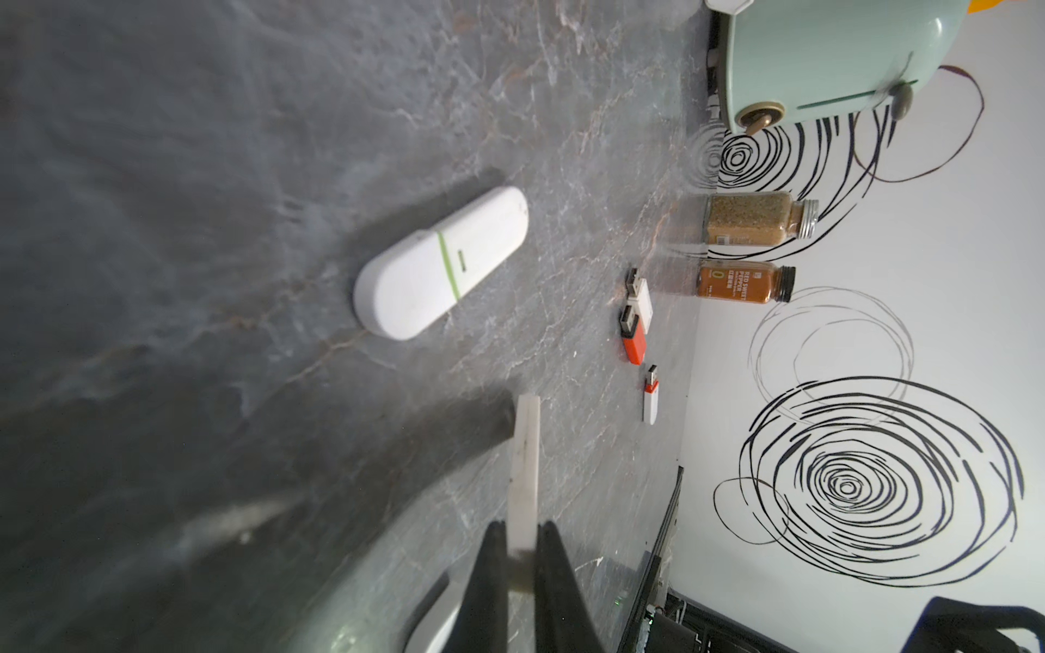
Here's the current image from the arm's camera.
1. Judging by the image, how wide do you think the small white usb cover at (x=419, y=277) is? Give it in centimetres. Answer in JSON.
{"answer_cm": 1.8}
2. Can you tell how far the small white usb cover at (x=419, y=277) is from the camera? Give it in centimetres. Answer in JSON.
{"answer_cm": 7.8}
